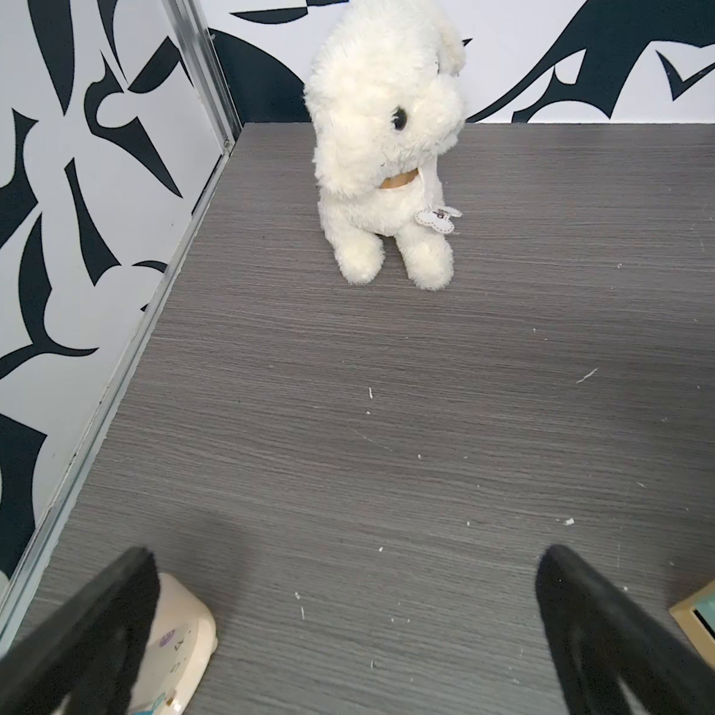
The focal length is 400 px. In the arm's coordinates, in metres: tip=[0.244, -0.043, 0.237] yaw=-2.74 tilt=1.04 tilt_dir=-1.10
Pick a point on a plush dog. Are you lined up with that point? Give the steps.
Plush dog: at (382, 90)
Going straight down, the gripper lands at: (375, 601)
Gap right in the picture ≈ 0.025 m
Gap up in the picture ≈ 0.260 m
Picture right, in the arm's axes = (cos(yaw), sin(yaw)) = (cos(-2.74), sin(-2.74)) = (-0.920, -0.391)
Picture up, in the arm's axes = (-sin(yaw), cos(yaw)) = (0.391, -0.920)
Move = gap right × picture right + gap up × picture up = 0.025 × (-0.920, -0.391) + 0.260 × (0.391, -0.920) = (0.079, -0.249) m
New position = tip + move = (0.244, -0.043) + (0.079, -0.249) = (0.323, -0.292) m
Distance to move = √(0.079² + (-0.249)²) = 0.261 m
Lined up (within 0.02 m)? 0.261 ≥ 0.02, so no
